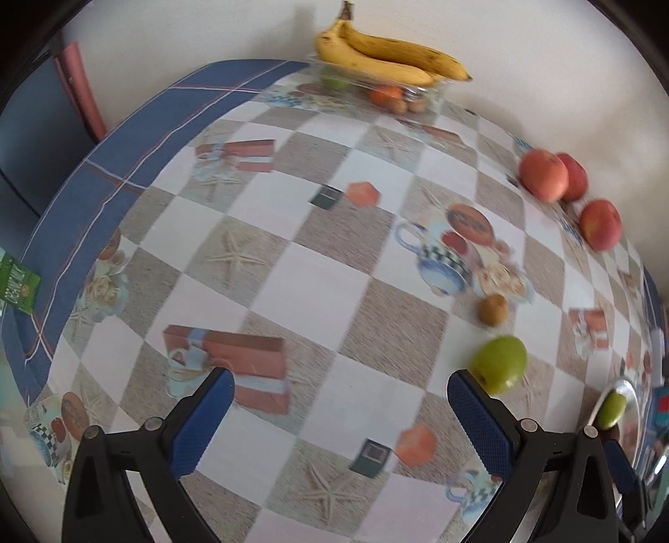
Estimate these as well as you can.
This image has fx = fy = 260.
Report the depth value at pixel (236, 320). Approx. 0.162 meters
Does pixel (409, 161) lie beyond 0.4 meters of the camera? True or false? False
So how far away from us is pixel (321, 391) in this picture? Approx. 0.151 meters
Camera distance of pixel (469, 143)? Approx. 0.267 meters
